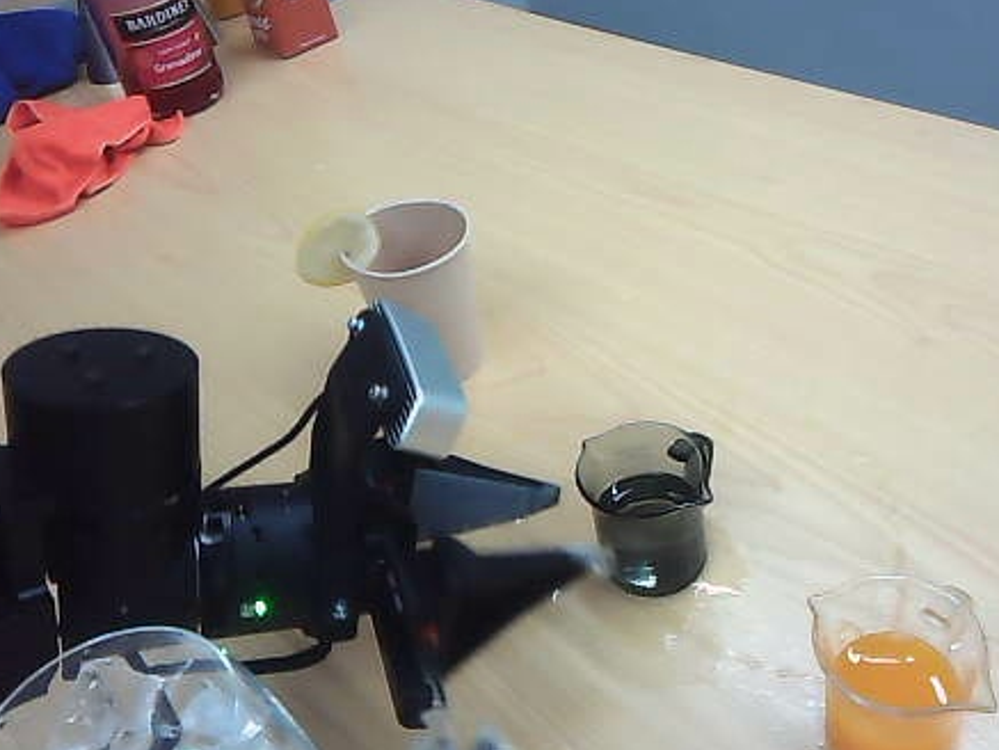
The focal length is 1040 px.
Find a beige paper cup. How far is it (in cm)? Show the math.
Position in the image: (419, 277)
Endpoints: (366, 297), (475, 285)
Apparent size = √((475 − 366)² + (297 − 285)²) = 110 px
Actual size ≈ 6.0 cm
Distance = focal length × actual size / apparent size = 1040 × 6.0 / 110 = 56.7 cm
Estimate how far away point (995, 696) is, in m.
0.416
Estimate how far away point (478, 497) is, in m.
0.430
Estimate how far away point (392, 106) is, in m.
0.920
